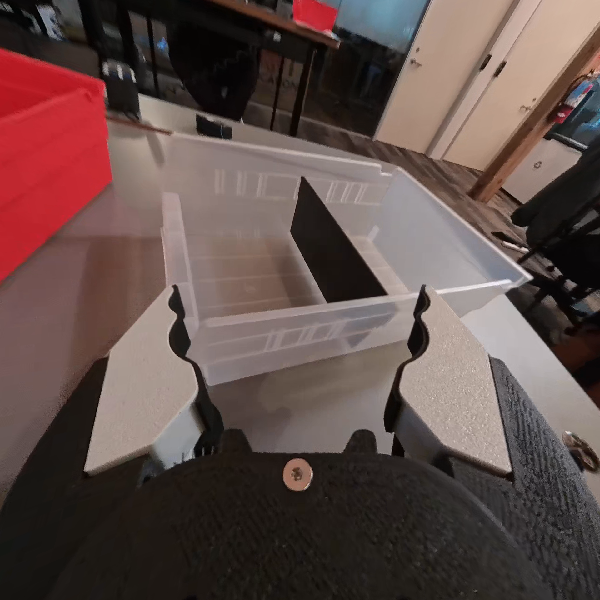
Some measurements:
What's nearer the camera in this picture, the spot at (66, 200) or the spot at (535, 163)?
The spot at (66, 200) is in front.
How much further from the camera does the spot at (414, 157) appear to be than the spot at (372, 322)? Give it in cm.
I'd say 348.3cm.
distance the spot at (270, 336) and the spot at (372, 322)
Give it in cm.
About 7.9cm.
Compare the depth of the spot at (270, 336) and the spot at (45, 61); which is closer to the camera?
Pretty sure it's the spot at (270, 336).
How much is the distance from the spot at (535, 163) to the spot at (45, 61)? Give it in cm.
approx 481.8cm
